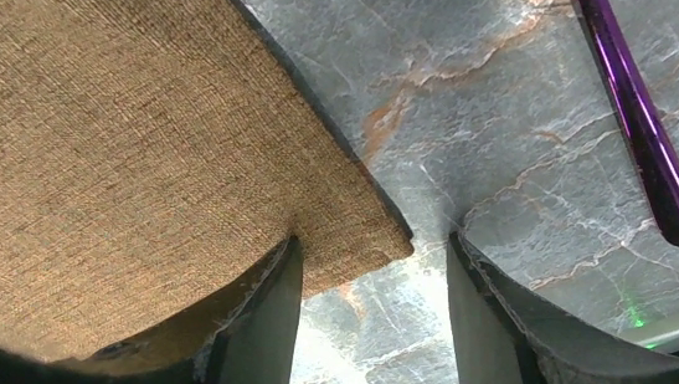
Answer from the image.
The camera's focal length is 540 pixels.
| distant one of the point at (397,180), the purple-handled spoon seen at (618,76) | point at (397,180) |
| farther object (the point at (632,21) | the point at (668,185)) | point at (668,185) |
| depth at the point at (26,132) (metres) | 0.137 |
